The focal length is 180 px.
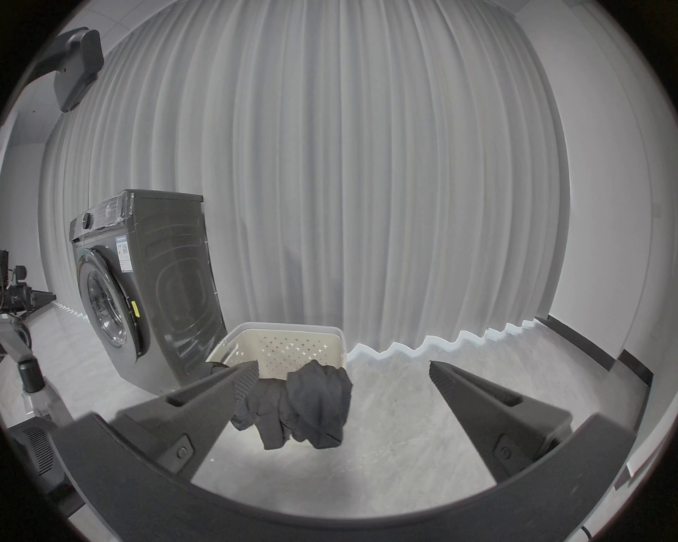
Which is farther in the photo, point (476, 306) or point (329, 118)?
point (476, 306)

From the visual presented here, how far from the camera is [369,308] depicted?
0.895 meters

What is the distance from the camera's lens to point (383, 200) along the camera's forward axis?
2.435ft

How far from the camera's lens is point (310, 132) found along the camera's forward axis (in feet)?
2.084

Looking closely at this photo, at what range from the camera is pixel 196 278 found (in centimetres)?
66.2

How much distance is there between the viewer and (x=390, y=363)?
87.1 centimetres

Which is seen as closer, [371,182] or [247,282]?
[371,182]

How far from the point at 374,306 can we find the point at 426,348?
0.441 meters

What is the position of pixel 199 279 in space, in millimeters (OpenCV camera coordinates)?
(-606, 39, 678)

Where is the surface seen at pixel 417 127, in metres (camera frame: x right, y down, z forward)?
(0.345, -0.631, 0.645)

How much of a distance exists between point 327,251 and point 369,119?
2.052ft

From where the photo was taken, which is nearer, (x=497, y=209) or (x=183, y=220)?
(x=183, y=220)

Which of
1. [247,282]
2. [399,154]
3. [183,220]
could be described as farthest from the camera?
[247,282]

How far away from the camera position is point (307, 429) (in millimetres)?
356

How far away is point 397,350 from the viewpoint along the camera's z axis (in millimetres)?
968

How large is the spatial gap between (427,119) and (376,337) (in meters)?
1.085

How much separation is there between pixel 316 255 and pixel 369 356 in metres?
0.610

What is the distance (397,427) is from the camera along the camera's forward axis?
531 mm

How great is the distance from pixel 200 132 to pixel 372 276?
113.7 cm

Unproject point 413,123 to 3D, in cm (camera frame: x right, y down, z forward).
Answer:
(32.5, -64.8, 63.9)

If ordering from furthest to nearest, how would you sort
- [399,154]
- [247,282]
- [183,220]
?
[247,282]
[399,154]
[183,220]

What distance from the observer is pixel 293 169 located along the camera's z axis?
68.0cm

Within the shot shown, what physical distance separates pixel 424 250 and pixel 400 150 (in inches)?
17.64
